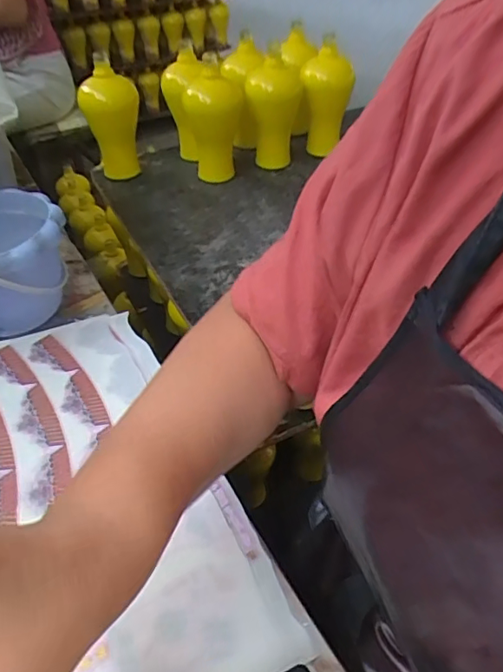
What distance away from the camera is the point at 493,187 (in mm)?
217

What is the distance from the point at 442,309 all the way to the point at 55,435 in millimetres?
379

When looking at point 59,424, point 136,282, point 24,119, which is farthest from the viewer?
point 24,119

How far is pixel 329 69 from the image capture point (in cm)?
97.9

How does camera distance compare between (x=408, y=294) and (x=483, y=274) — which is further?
(x=408, y=294)

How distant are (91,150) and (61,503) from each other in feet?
8.90

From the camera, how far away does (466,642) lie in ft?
0.72

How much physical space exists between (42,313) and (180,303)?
19.4 cm

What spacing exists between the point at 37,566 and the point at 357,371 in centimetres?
18.3

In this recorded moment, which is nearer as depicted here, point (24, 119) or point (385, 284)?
point (385, 284)

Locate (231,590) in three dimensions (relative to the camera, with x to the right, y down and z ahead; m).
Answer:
(-0.014, 0.179, 0.372)

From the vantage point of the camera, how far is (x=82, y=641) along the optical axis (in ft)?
0.63

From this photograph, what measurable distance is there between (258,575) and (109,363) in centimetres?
27.0

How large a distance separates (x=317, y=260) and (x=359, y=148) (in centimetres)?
6.1

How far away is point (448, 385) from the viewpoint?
220mm

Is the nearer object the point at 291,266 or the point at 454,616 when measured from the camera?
the point at 454,616

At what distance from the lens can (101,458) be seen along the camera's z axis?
0.853 ft

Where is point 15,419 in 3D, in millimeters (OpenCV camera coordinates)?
(-222, 79, 497)

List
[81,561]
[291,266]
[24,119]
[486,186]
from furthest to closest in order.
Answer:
[24,119] → [291,266] → [486,186] → [81,561]

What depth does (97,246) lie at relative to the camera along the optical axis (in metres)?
1.57

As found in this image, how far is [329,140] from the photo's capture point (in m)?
1.08

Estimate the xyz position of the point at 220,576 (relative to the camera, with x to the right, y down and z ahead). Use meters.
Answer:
(-0.022, 0.172, 0.380)

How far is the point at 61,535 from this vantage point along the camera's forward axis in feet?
0.67
